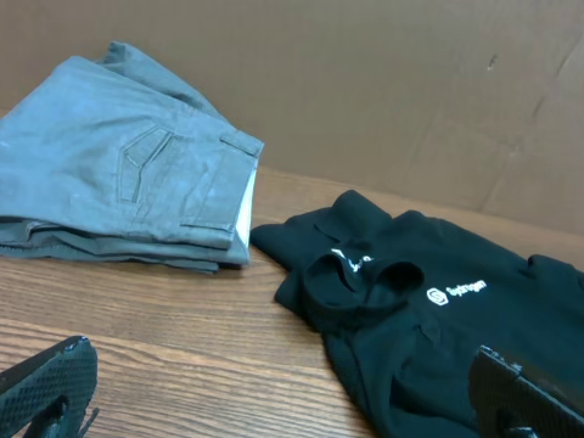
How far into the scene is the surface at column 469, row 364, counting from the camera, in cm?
34.0 centimeters
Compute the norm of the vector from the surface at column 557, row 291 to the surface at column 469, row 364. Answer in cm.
20.7 centimeters
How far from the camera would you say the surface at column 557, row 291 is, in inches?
18.3 inches
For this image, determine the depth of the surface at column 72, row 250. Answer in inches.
13.1 inches
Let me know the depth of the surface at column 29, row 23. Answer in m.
0.505 meters
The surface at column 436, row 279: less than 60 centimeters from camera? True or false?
true
